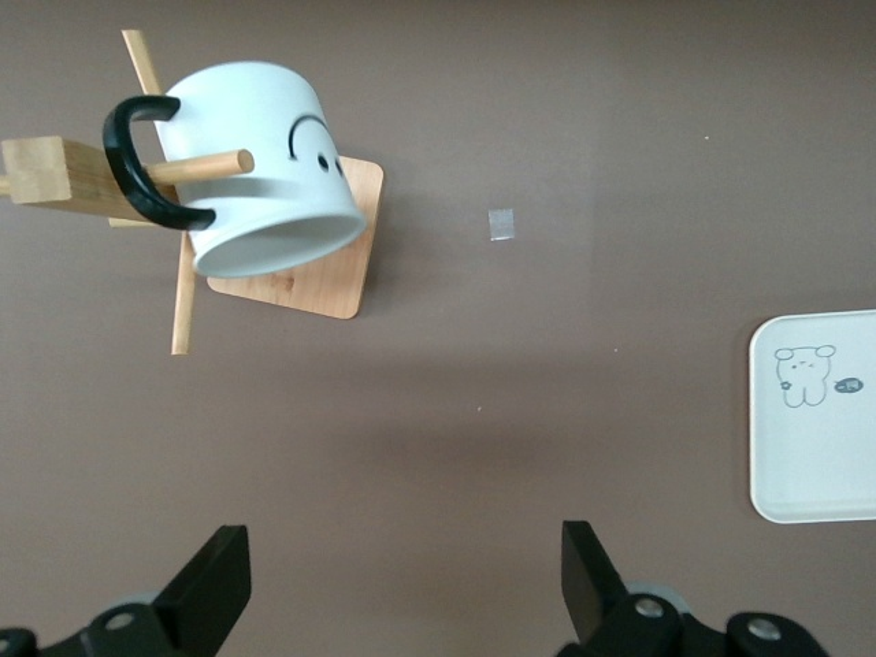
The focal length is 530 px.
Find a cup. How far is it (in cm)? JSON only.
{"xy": [275, 218], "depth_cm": 26.6}
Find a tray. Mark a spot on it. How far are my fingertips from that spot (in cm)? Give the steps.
Where the fingertips would meet: pixel (409, 534), depth: about 16.4 cm
Tray: pixel (813, 362), depth: about 53.8 cm
Forward = object depth - fingertip depth = 53.8 - 16.4 = 37.4 cm
Right of the fingertips: about 39.0 cm
Down from the fingertips: about -3.4 cm
Distance = sqrt(forward^2 + right^2 + down^2) = sqrt(37.4^2 + 39.0^2 + (-3.4)^2) = 54.1 cm
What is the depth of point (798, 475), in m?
0.552
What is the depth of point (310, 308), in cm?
55.0
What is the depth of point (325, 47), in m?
0.524
